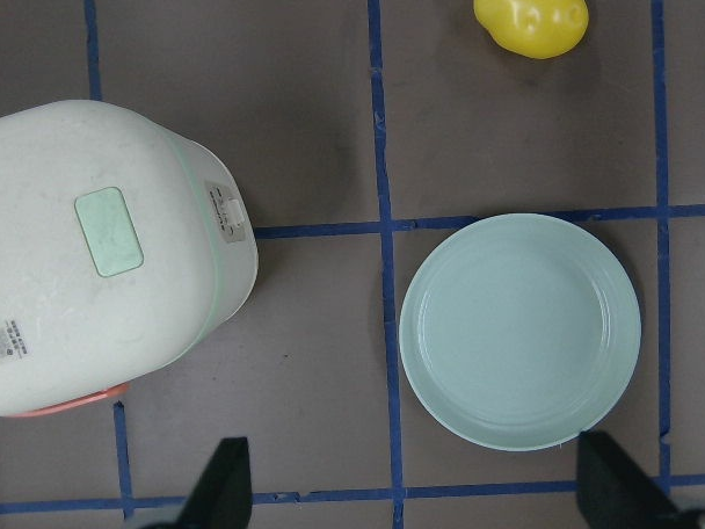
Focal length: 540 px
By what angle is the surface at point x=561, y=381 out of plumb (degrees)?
88

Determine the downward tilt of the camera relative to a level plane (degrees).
83

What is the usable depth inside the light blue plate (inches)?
0.5

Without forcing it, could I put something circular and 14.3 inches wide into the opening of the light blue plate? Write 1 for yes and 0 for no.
0

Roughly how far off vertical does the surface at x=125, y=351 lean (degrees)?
67

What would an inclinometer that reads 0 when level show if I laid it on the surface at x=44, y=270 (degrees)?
2

